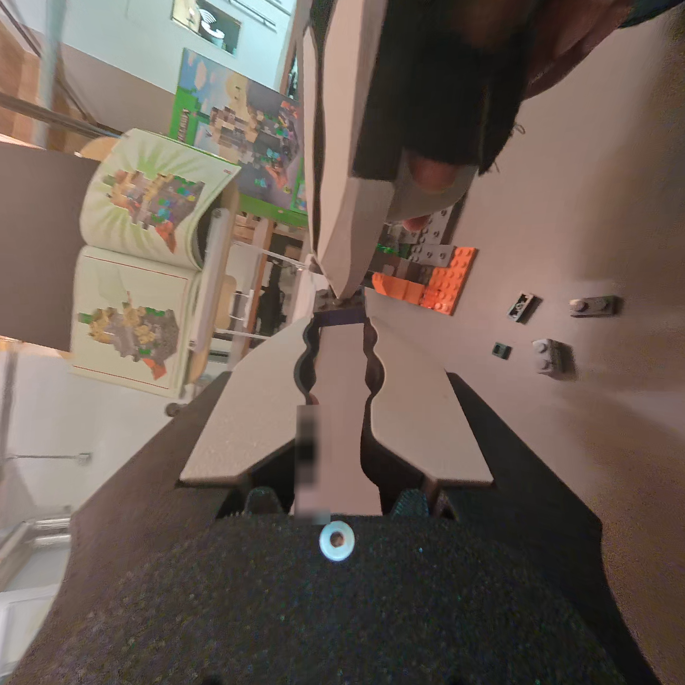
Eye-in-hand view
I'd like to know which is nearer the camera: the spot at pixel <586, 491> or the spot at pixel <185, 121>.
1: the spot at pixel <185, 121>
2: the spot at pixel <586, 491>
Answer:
2
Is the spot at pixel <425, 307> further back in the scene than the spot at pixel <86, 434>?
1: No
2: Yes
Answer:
1
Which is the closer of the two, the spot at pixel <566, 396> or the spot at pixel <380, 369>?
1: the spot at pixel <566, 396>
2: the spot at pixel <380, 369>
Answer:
2
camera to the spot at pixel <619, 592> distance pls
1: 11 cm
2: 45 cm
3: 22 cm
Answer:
1
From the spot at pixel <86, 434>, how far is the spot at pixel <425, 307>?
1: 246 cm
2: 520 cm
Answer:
2
